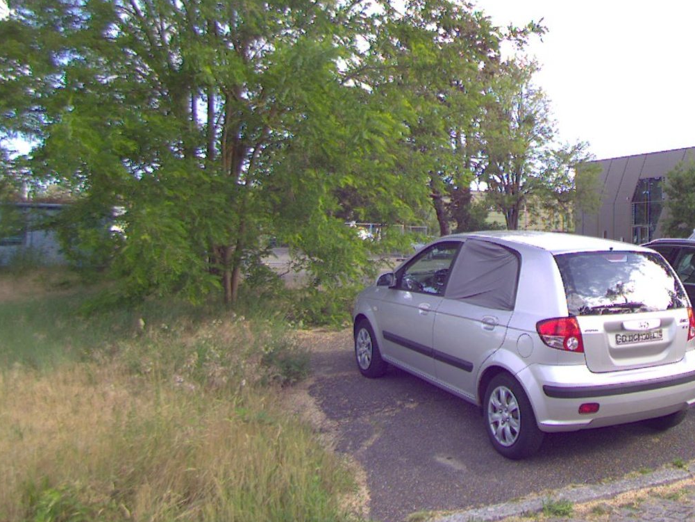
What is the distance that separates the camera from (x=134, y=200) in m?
7.27

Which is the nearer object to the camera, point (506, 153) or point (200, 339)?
point (200, 339)

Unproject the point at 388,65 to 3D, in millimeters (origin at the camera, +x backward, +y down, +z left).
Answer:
(-9348, -2578, -572)

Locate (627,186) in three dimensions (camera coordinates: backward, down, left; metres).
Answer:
(-69.86, -7.64, -30.33)

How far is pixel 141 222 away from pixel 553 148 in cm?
4368

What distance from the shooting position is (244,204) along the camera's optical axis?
31.9 ft

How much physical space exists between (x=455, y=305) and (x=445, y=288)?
10.0 inches

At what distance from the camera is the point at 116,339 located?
8244 mm

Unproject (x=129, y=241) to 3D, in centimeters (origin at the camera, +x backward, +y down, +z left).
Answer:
(-692, -19, 199)

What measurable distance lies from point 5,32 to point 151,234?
5270mm

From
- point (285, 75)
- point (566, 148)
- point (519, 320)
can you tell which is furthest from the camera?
point (566, 148)

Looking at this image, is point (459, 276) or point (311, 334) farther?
point (311, 334)

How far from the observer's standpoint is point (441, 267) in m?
5.49

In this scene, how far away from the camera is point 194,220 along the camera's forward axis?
7620 mm

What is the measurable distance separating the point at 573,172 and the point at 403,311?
1611 inches

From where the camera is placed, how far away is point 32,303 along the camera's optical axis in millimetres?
9636

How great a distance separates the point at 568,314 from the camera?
4.28m

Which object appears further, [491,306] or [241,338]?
[241,338]

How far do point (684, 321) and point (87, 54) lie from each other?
801 centimetres

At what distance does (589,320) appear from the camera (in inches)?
170

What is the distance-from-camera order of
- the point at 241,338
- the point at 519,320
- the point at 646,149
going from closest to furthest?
the point at 519,320
the point at 241,338
the point at 646,149

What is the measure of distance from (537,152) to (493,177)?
346 centimetres

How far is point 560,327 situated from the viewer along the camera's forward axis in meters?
4.29
